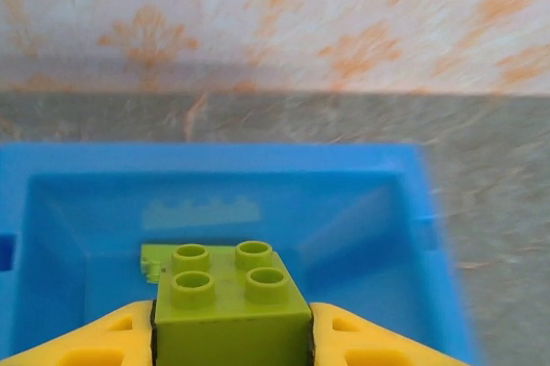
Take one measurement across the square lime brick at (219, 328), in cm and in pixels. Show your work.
Actual size ≈ 3.1 cm
Edges: (153, 331), (312, 325)
Size in the image = √((312 − 153)² + (331 − 325)²) = 159 px
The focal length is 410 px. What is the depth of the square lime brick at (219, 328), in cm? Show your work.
Distance = focal length × actual size / size in the image = 410 × 3.1 / 159 = 8.0 cm
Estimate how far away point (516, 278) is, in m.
0.271
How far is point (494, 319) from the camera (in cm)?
25.7
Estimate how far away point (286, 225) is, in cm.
20.6
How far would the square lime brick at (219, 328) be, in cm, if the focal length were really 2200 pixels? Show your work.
Distance = focal length × actual size / size in the image = 2200 × 3.1 / 159 = 42.9 cm
